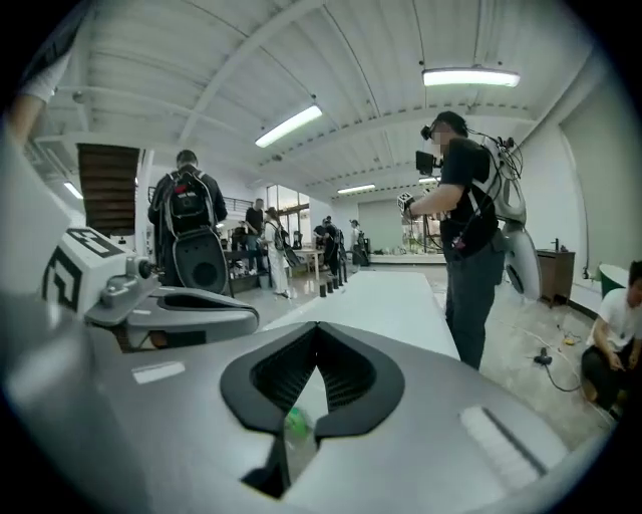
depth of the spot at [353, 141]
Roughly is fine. I'd estimate 246 cm.
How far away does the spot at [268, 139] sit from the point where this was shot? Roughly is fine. I'd say 184 cm.
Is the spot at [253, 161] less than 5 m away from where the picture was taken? yes
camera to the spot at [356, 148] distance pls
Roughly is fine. Looks like 268 cm.
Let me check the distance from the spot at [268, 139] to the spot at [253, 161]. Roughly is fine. I get 135 cm.
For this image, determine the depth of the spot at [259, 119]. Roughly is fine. It's about 175 cm away.
